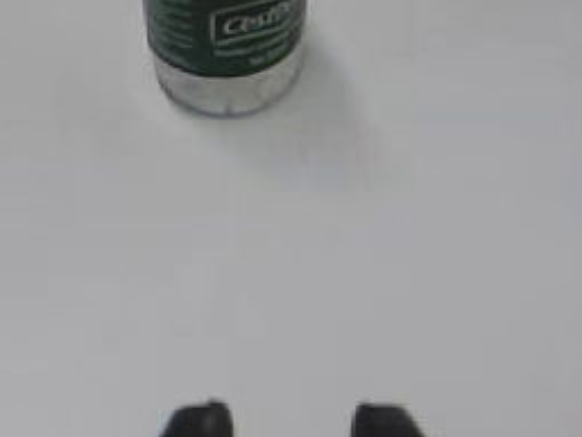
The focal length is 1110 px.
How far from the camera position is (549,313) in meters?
0.39

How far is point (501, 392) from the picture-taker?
37.6cm

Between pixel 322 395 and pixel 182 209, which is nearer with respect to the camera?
pixel 322 395

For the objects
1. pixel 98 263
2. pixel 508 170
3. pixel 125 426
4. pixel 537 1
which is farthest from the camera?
pixel 537 1

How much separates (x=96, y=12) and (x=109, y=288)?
0.436 ft

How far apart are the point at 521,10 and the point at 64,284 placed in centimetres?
22.6

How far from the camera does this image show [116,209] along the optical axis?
1.336 feet

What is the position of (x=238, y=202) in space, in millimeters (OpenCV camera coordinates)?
(-19, -6, 412)

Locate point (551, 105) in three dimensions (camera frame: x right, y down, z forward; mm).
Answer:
(104, -45, 446)

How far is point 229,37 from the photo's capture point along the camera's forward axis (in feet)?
1.29

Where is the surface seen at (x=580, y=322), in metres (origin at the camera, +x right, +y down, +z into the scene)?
(0.101, 0.036, 0.392)

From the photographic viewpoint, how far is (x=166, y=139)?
426 millimetres

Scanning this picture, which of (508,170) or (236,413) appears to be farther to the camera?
(508,170)

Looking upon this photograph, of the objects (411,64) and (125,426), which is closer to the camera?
(125,426)

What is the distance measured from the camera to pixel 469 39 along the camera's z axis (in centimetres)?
46.3

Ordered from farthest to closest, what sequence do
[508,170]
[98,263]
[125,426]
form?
[508,170], [98,263], [125,426]

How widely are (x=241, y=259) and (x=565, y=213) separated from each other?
122 millimetres

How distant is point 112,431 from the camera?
360mm

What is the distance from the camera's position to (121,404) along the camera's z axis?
36.5cm

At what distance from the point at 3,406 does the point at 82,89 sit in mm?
135

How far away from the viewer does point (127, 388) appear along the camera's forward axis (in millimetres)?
368

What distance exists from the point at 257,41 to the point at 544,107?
123 millimetres

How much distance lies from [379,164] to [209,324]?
0.09 m
